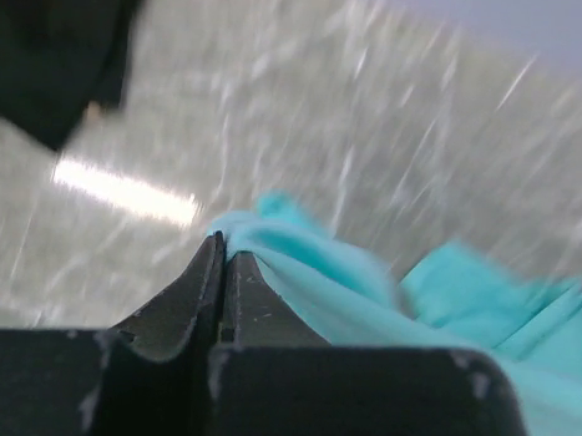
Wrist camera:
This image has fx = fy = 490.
Between point (x=223, y=243) and point (x=99, y=125), what's closest to the camera?
A: point (x=223, y=243)
B: point (x=99, y=125)
Answer: A
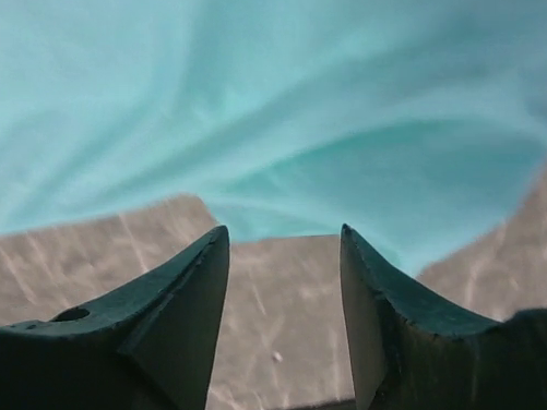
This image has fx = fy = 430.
Between point (x=534, y=69) and point (x=126, y=103), what's closest to the camera?
A: point (x=534, y=69)
B: point (x=126, y=103)
Answer: A
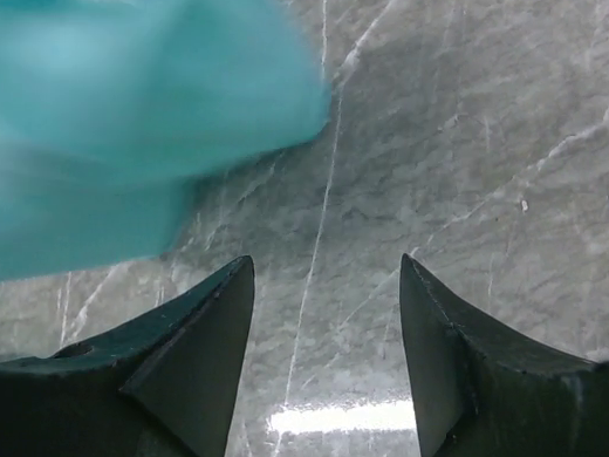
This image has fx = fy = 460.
Between point (x=150, y=327) and point (x=508, y=106), what's closest to the camera?
A: point (x=150, y=327)
B: point (x=508, y=106)
Answer: A
